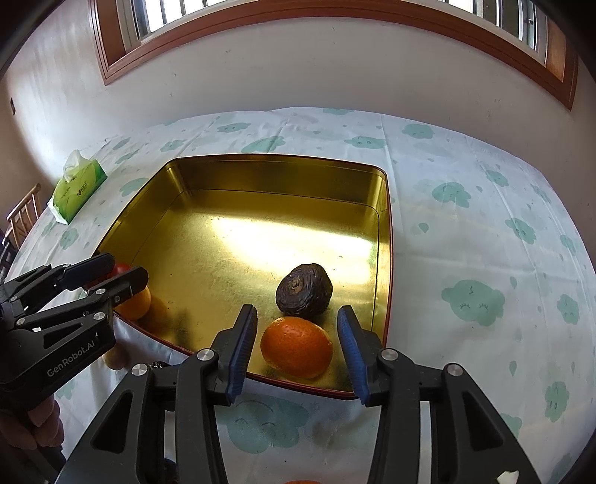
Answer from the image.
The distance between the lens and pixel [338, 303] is 16.4 centimetres.
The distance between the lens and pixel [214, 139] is 35.3 centimetres.
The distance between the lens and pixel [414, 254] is 18.4 centimetres.
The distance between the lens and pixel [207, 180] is 23.9 centimetres.
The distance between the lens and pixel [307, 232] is 20.6 centimetres.
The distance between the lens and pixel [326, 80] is 43.0 centimetres.
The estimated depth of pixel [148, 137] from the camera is 42.8 centimetres.
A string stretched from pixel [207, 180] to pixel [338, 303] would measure 19.3 centimetres.
